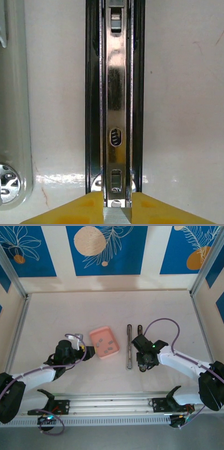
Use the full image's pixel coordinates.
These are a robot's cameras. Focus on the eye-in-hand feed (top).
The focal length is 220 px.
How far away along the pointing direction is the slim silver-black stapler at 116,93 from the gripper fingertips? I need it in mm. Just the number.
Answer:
24
